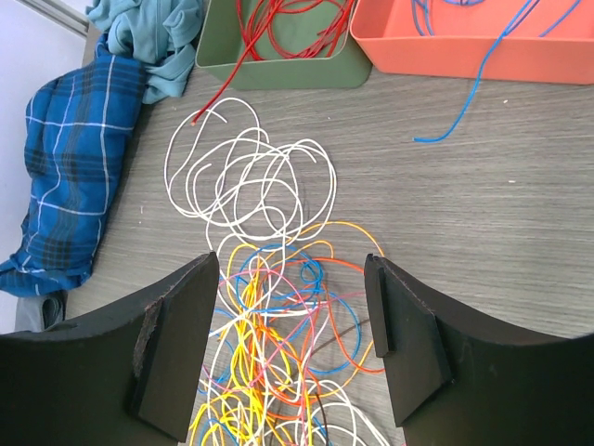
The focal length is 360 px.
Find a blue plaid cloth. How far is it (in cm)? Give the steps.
Pixel: (81, 115)
Edge pixels: (28, 296), (104, 36)
Apparent size = sqrt((104 - 28)^2 + (296 - 36)^2) = 271 px
Actual size ≈ 38.9 cm
Distance from the camera = focal length * actual size / apparent size = 360 * 38.9 / 271 = 51.7 cm
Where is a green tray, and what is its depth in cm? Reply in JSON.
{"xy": [343, 70], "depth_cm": 31.8}
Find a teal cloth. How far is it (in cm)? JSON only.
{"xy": [153, 32], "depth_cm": 45.8}
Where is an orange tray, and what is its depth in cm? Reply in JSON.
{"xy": [560, 58], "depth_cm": 23.1}
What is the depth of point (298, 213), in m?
0.365
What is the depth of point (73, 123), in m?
0.501
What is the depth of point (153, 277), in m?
0.465
